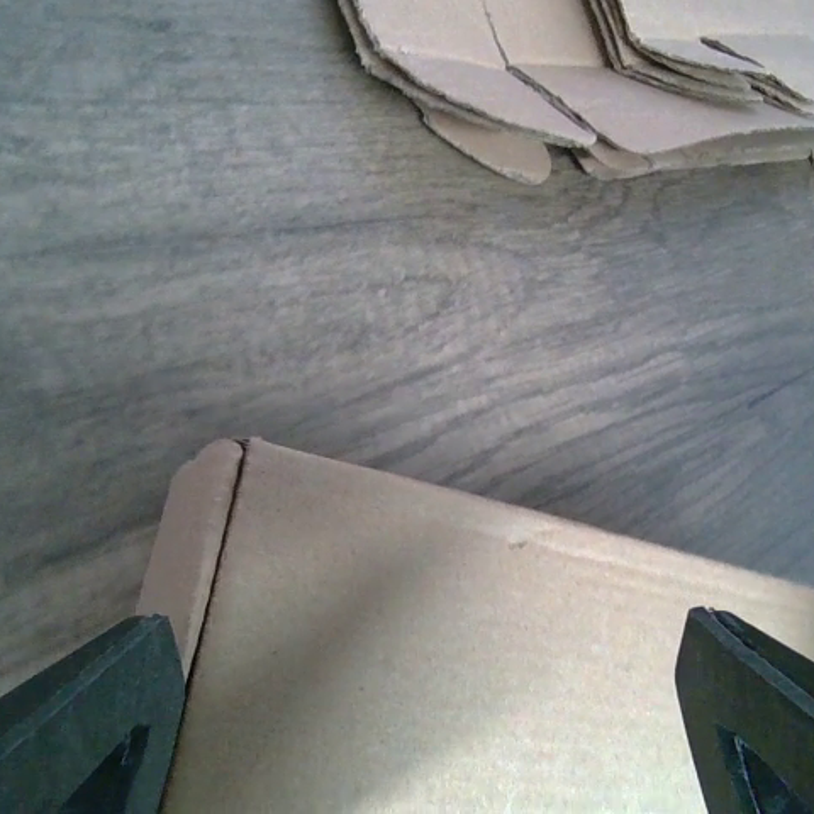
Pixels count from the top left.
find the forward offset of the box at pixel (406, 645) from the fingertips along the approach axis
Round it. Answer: Roughly 2 centimetres ahead of the tips.
